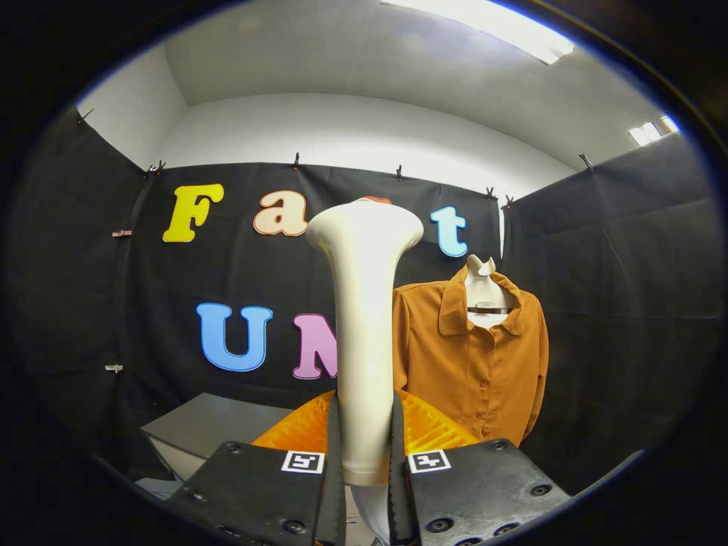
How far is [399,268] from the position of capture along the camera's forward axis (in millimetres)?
1069

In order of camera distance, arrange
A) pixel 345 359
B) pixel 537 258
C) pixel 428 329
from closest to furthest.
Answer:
pixel 345 359, pixel 428 329, pixel 537 258

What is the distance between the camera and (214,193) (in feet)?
3.080

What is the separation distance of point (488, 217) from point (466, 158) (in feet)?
1.648

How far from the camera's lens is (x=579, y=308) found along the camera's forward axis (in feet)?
2.210

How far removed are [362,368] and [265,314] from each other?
0.886 metres

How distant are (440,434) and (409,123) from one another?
5.796ft

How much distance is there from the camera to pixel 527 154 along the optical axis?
1.574m

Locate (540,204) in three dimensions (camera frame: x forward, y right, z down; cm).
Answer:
(98.1, 88.7, -41.1)

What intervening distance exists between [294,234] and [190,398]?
963 mm

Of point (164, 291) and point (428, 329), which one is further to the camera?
point (164, 291)

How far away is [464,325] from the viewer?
45.3 centimetres

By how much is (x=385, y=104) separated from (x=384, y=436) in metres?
1.930

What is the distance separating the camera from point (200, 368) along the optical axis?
792 millimetres

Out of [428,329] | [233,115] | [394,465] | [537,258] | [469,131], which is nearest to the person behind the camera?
[394,465]

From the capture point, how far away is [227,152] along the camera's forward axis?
1.045m

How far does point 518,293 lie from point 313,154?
1.160 meters

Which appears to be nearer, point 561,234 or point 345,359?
point 345,359

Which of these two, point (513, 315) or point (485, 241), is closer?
point (513, 315)

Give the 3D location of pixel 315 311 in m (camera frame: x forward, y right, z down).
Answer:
(0.953, -0.193, 0.172)

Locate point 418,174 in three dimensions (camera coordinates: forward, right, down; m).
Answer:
(1.217, 0.288, -0.612)

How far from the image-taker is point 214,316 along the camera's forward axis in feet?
2.781

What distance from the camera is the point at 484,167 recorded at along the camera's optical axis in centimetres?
136.1
